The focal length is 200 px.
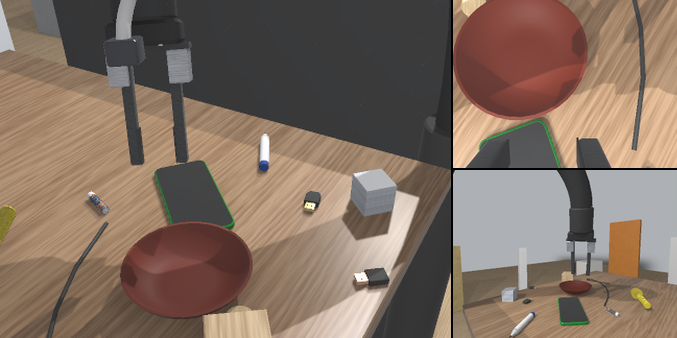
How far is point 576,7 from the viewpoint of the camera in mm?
242

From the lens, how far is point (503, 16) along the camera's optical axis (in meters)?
0.23

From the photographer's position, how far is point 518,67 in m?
0.22

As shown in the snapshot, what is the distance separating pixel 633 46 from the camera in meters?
0.23

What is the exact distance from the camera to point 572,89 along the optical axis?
0.628 feet

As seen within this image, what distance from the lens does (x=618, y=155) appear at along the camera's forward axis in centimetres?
20.7

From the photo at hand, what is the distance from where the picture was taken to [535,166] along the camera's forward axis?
0.20 meters

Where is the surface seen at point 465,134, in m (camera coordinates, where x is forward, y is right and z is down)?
(0.214, -0.107, 0.054)

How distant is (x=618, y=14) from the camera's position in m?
0.24

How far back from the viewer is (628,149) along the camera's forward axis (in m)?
0.21
